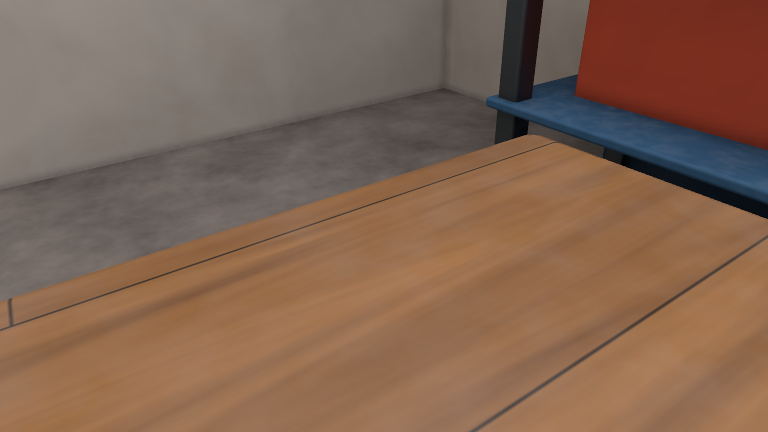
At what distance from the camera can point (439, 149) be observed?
7.254 feet

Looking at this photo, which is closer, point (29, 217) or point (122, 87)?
point (29, 217)

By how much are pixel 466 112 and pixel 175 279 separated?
2.503 m

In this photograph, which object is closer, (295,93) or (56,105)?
(56,105)

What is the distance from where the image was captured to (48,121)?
1.965 meters

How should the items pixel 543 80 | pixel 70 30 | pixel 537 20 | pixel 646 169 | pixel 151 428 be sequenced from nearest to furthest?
1. pixel 151 428
2. pixel 537 20
3. pixel 646 169
4. pixel 70 30
5. pixel 543 80

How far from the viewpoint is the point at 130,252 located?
1570 millimetres

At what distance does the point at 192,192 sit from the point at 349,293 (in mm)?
1829

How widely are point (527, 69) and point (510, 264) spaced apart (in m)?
1.060

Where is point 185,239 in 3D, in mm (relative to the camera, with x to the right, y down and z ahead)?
(-618, 73, 1627)

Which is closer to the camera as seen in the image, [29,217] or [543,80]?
[29,217]

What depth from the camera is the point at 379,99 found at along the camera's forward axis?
109.48 inches

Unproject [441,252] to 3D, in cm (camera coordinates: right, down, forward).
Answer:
(2.7, 1.7, 24.4)

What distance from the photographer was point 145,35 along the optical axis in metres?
2.033

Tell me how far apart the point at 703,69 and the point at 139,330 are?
1111 mm

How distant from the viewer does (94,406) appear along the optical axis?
170 mm

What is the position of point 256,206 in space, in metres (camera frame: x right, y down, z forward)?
(-0.440, -0.033, 1.805)

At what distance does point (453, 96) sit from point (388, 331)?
2774mm

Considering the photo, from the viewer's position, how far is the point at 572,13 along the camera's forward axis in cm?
218.0

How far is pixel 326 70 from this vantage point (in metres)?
2.535

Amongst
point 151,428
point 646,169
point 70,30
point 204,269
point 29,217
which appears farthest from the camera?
point 70,30

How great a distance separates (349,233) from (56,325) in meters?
0.129

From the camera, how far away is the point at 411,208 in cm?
28.1
